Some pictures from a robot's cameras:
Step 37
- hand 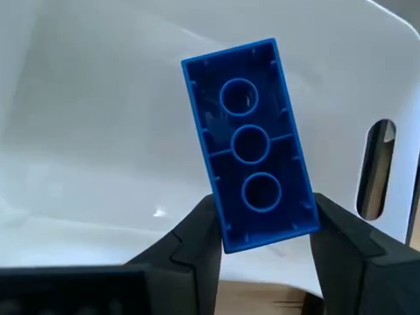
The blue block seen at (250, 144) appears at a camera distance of 8.8 centimetres.
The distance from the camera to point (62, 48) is 16.2 centimetres.
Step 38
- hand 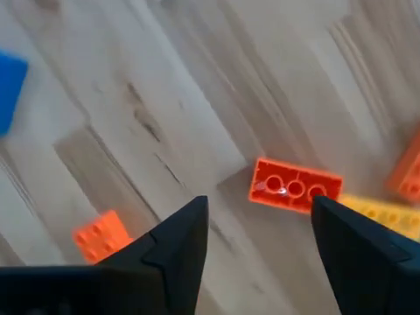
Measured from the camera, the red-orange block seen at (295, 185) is 20.5 centimetres away.
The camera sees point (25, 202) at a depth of 26.1 centimetres.
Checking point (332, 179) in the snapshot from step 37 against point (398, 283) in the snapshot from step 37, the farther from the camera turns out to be point (332, 179) in the snapshot from step 37.
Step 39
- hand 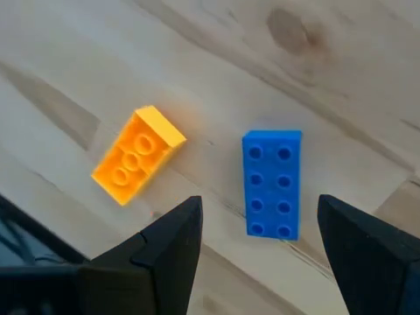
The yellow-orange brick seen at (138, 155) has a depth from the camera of 18.2 centimetres.
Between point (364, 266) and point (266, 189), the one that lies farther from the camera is point (266, 189).
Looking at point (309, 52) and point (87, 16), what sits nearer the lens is point (309, 52).
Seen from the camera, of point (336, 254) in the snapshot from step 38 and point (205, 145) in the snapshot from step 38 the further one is point (205, 145) in the snapshot from step 38.
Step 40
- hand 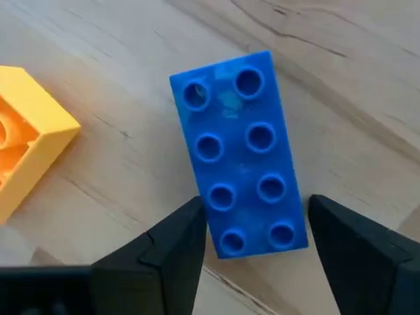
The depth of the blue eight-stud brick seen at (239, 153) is 8.6 centimetres.
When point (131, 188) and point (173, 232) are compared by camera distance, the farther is point (131, 188).
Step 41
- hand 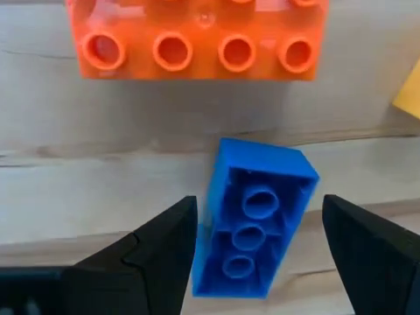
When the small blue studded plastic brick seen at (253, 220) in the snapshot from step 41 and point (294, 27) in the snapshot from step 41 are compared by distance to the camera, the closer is point (294, 27) in the snapshot from step 41.
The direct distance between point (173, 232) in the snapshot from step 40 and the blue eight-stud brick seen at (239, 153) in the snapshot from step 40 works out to 3.0 centimetres.
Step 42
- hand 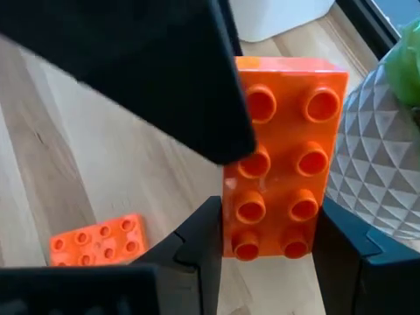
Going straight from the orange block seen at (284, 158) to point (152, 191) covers 18.5 centimetres.
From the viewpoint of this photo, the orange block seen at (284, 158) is 7.8 centimetres away.
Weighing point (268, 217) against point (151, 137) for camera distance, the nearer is point (268, 217).
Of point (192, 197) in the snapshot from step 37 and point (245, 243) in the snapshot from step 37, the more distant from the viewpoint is point (192, 197) in the snapshot from step 37.
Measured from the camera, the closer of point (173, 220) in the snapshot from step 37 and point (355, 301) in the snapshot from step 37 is point (355, 301) in the snapshot from step 37.
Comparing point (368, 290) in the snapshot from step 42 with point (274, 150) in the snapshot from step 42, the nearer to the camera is point (368, 290) in the snapshot from step 42.
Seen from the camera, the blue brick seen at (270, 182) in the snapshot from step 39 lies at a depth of 15.6 centimetres.
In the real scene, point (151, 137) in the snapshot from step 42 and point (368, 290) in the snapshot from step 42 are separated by 22.9 centimetres, point to point.
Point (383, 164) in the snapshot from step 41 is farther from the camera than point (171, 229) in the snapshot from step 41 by 4.4 centimetres.
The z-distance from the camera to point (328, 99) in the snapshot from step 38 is 21.1 centimetres.
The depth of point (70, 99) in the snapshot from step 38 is 24.3 centimetres.
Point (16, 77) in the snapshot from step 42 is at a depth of 28.1 centimetres.
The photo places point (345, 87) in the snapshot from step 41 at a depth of 10.1 centimetres.
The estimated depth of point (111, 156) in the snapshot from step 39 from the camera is 18.8 centimetres.
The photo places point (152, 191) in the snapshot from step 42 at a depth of 24.7 centimetres.
